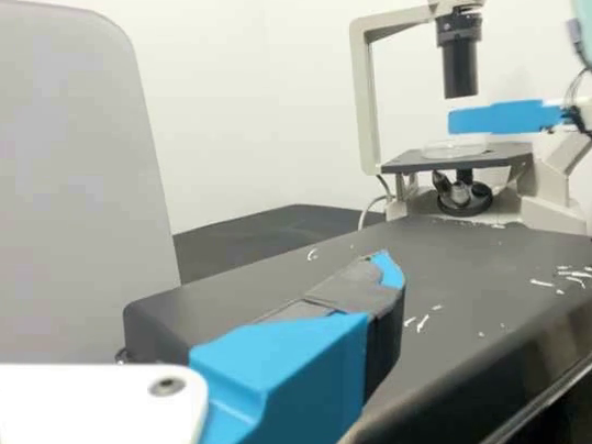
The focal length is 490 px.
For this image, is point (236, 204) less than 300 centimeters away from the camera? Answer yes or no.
yes
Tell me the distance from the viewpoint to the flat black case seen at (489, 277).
Approximately 35 centimeters.
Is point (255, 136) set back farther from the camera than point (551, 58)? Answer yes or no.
yes
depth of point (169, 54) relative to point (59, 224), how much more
It's 74 centimeters deeper.
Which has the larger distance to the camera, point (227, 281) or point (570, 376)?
Point (227, 281) is deeper.
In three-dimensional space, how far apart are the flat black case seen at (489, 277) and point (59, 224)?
I'd say 32 centimeters.
